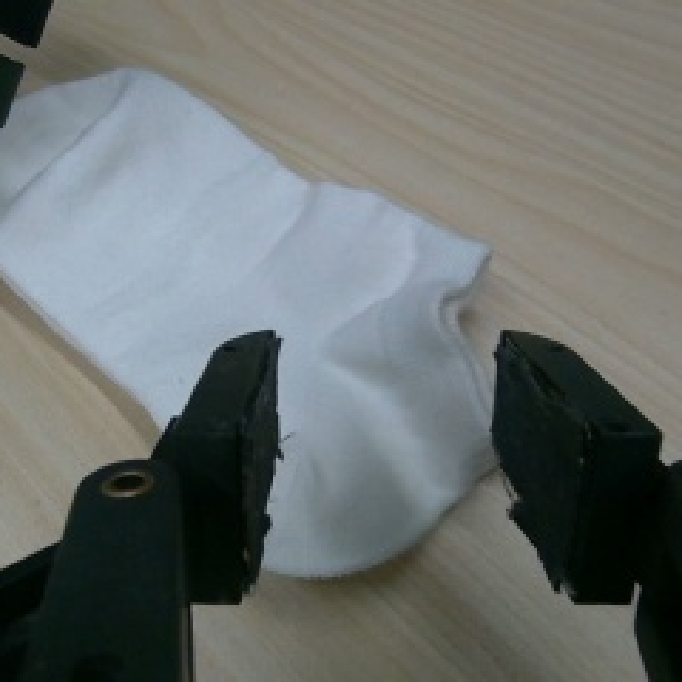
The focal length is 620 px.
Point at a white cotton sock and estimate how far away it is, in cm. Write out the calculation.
Location: (152, 231)
Endpoints: (134, 397), (361, 191)
Size in the image = √((361 - 134)² + (397 - 191)²) = 307 px
Actual size ≈ 8.2 cm
Distance = focal length × actual size / size in the image = 620 × 8.2 / 307 = 16.6 cm
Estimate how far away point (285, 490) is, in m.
0.136
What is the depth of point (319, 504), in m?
0.134
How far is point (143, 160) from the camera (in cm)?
18.9
